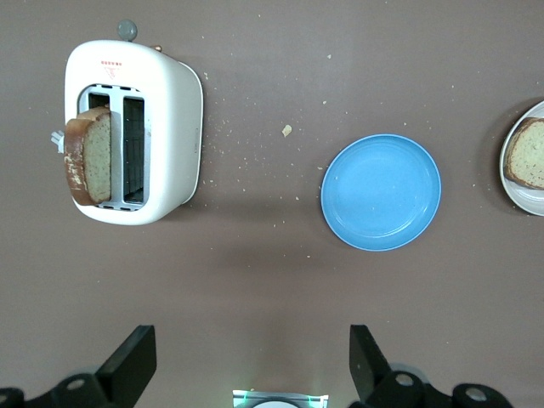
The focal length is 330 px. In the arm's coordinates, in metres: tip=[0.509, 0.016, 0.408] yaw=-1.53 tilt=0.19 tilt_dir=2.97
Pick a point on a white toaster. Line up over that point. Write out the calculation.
White toaster: at (151, 93)
Going straight down, the gripper lands at: (277, 178)
Gap right in the picture ≈ -0.140 m
Gap up in the picture ≈ 0.134 m
Picture right, in the arm's axes = (cos(yaw), sin(yaw)) = (cos(-1.53), sin(-1.53)) = (0.041, -0.999)
Picture up, in the arm's axes = (-sin(yaw), cos(yaw)) = (0.999, 0.041)
Move = gap right × picture right + gap up × picture up = -0.140 × (0.041, -0.999) + 0.134 × (0.999, 0.041) = (0.128, 0.145) m
New position = tip + move = (0.509, 0.016) + (0.128, 0.145) = (0.637, 0.161) m
Length of the move = √(0.128² + 0.145²) = 0.193 m
Lined up before the move (within 0.02 m)? 0.193 ≥ 0.02, so no
